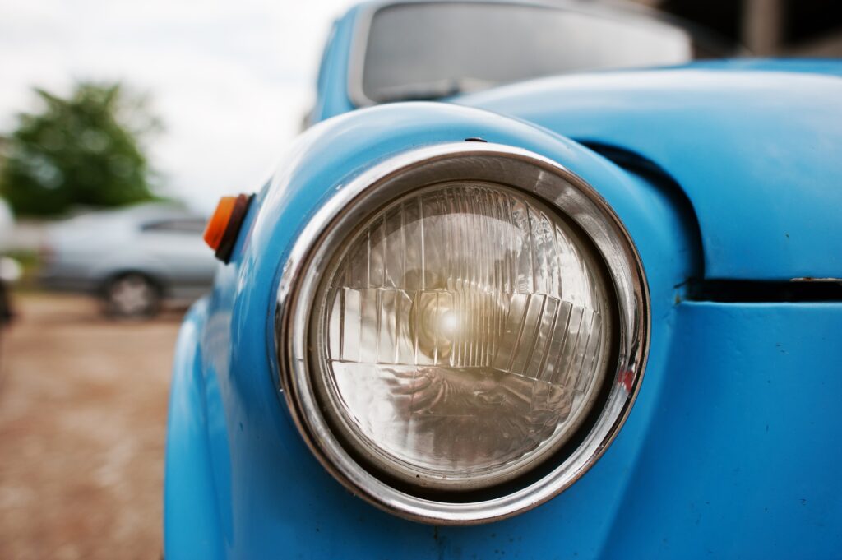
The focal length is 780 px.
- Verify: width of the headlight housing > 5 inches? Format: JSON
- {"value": true}
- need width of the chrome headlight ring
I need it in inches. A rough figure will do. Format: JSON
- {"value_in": 8}
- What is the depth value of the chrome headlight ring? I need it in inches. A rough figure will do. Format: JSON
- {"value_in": 17}
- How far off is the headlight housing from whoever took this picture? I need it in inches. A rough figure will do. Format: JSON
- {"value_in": 18}
